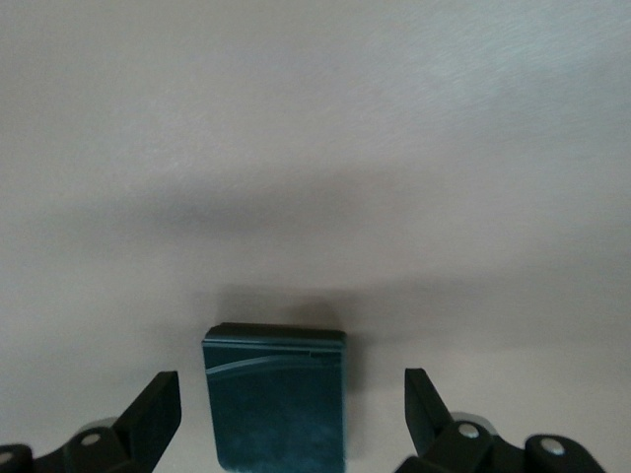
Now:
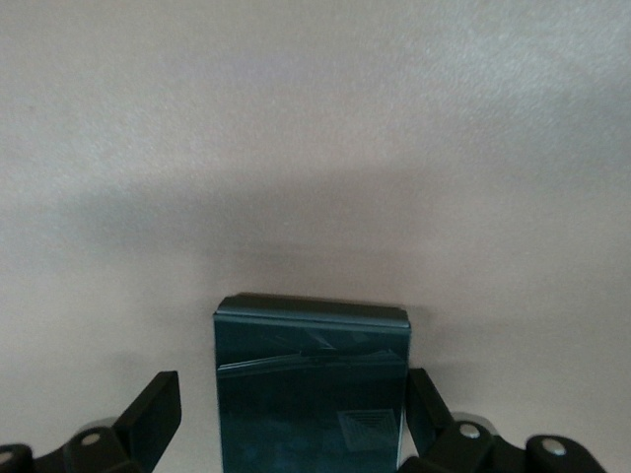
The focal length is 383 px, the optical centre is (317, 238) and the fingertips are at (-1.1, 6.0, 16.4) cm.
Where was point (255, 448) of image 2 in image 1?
[240, 438]
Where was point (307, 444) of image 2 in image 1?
[278, 435]
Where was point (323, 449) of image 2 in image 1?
[291, 439]
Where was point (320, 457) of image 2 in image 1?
[289, 446]
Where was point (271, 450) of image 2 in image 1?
[252, 439]
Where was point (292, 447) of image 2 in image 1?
[267, 437]
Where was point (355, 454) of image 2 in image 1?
[314, 444]
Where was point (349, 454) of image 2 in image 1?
[310, 444]
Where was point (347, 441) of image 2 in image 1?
[308, 434]
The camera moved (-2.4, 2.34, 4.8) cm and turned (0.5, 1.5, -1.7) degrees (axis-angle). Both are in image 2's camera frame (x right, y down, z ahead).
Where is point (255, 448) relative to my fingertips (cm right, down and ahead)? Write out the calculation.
Same point in image 1: (240, 438)
Lens distortion: small
Corrected for the turn = (240, 438) rotated by (-0.5, -1.5, 1.7) degrees = (223, 441)
Parallax in x = 223 - 255 = -32 px
Pixels from centre = 223 - 317 = -94 px
Depth = (focal length * move right - pixels from centre * move ahead) / parallax = (383 * (-2.4) - (-94) * 4.8) / (-32) = (-919.2 - (-451.2)) / (-32) = -468 / (-32) = 14.6 cm
Right of the camera = (x - centre x) * depth / focal length = (255 - 317) * 14.6 / 383 = -2.4 cm
Down from the camera = (y - centre y) * depth / focal length = (448 - 238) * 14.6 / 383 = 8.0 cm
Offset = (right, down, depth) - fingertips = (-2.4, 8.0, 14.6) - (-1.1, 6.0, 16.4) = (-1.3, 2.0, -1.8) cm
Between the fingers? no
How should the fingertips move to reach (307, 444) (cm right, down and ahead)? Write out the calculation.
Same point in image 1: (278, 435)
Lens distortion: small
Corrected for the turn = (278, 435) rotated by (-0.5, -1.5, 1.7) degrees = (262, 438)
Parallax in x = 262 - 307 = -45 px
Pixels from centre = 262 - 317 = -55 px
Depth = (focal length * move right - pixels from centre * move ahead) / parallax = (383 * (-2.4) - (-55) * 4.8) / (-45) = (-919.2 - (-264)) / (-45) = -655.2 / (-45) = 14.6 cm
Right of the camera = (x - centre x) * depth / focal length = (307 - 317) * 14.6 / 383 = -0.4 cm
Down from the camera = (y - centre y) * depth / focal length = (444 - 238) * 14.6 / 383 = 7.9 cm
Offset = (right, down, depth) - fingertips = (-0.4, 7.9, 14.6) - (-1.1, 6.0, 16.4) = (0.7, 1.9, -1.8) cm
Between the fingers? maybe
